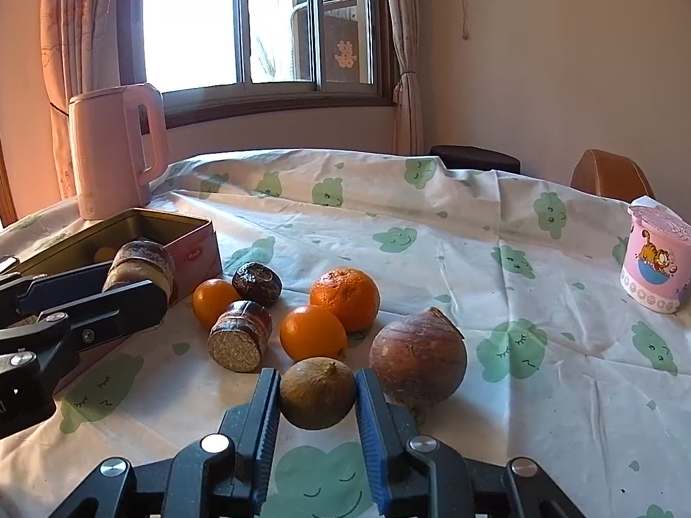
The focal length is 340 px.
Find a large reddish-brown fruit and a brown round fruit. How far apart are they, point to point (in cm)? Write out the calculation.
Large reddish-brown fruit: pixel (417, 356), depth ≈ 14.6 cm
Brown round fruit: pixel (318, 391), depth ≈ 10.4 cm
Difference in the image plane ≈ 4.5 cm
Depth difference = 14.6 - 10.4 = 4.2 cm
Straight-line distance = sqrt(difference in the image plane^2 + depth difference^2) = sqrt(4.5^2 + 4.2^2) = 6.2 cm
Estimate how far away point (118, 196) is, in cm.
47.3
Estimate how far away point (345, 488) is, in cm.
13.0
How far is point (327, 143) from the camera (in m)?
1.814
